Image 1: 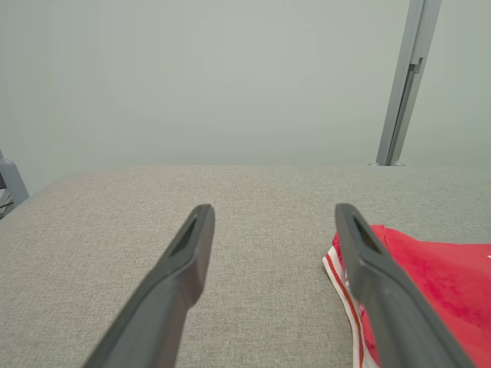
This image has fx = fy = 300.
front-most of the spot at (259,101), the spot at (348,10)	The spot at (348,10)
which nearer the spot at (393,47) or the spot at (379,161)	The spot at (393,47)
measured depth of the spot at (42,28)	718 millimetres
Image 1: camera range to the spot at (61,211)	409 millimetres
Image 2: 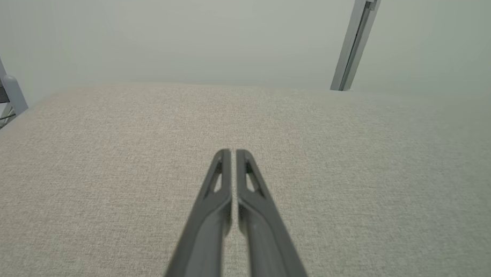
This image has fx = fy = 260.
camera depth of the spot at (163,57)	770 millimetres
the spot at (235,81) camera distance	814 millimetres
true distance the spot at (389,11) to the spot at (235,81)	471 millimetres
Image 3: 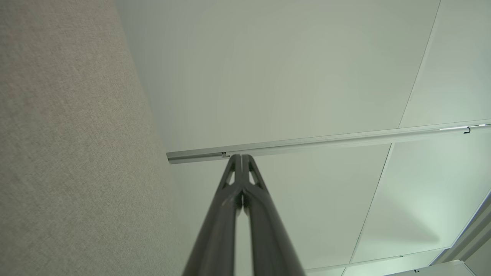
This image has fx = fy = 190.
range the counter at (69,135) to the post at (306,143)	815 millimetres
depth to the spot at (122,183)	260 millimetres
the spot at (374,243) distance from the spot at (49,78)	1792 millimetres
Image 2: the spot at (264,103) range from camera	438 millimetres
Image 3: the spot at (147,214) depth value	317 millimetres
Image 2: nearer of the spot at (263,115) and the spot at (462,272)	The spot at (462,272)
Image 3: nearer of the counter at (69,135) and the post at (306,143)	The counter
